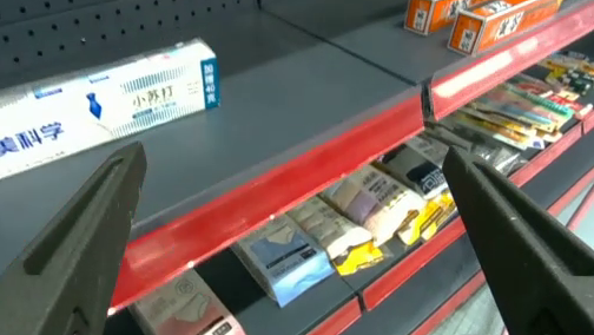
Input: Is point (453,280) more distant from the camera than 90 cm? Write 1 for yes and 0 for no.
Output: 1
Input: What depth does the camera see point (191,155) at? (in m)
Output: 0.326 m
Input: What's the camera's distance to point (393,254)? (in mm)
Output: 774 mm
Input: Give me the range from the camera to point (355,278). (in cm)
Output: 73.0 cm
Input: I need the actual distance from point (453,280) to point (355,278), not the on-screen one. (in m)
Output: 0.601 m
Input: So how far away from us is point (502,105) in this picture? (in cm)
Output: 112.9 cm
